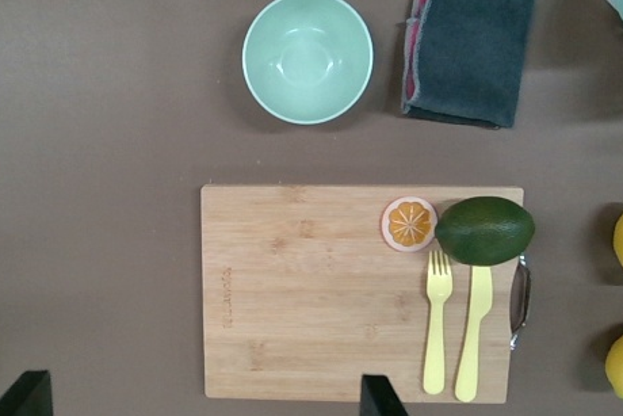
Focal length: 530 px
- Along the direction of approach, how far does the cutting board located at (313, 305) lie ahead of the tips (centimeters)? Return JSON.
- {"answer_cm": 39}
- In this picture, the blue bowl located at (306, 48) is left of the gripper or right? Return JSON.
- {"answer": "right"}
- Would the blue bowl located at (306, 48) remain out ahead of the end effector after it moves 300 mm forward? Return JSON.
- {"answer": true}
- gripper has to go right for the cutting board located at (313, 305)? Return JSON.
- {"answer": true}
